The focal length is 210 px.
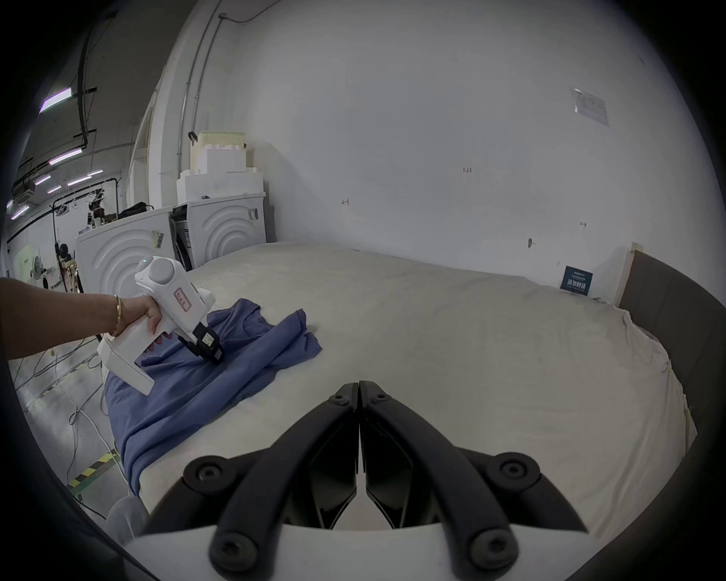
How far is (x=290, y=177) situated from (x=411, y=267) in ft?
3.39

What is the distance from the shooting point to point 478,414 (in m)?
0.26

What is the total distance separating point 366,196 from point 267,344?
0.97 m

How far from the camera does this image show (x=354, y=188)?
1.10m

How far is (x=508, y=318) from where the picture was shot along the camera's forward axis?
50.3cm

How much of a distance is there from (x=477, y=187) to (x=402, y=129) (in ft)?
1.52

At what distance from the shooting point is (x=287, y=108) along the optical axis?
1067 mm

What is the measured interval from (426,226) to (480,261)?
1.025 ft

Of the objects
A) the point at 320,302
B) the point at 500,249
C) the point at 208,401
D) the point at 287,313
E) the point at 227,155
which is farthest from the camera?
the point at 227,155

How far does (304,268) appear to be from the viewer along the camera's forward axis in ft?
2.68

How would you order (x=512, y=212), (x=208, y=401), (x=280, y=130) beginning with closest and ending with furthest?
1. (x=208, y=401)
2. (x=512, y=212)
3. (x=280, y=130)

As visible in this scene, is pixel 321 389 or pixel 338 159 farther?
pixel 338 159

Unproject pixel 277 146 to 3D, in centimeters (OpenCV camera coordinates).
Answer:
(-60.3, -101.8, 121.3)

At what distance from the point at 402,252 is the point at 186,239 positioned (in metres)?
1.19

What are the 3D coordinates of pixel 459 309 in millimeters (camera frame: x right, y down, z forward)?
(262, 49, 549)

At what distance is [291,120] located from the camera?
1093 millimetres

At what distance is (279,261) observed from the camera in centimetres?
89.8

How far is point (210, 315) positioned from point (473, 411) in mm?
609

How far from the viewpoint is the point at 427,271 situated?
2.746 feet

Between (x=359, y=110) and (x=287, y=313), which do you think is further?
(x=359, y=110)

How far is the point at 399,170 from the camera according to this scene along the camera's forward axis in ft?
3.11

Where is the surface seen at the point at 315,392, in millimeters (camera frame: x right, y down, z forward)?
(-75, 159, 306)

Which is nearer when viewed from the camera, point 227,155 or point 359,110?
point 359,110
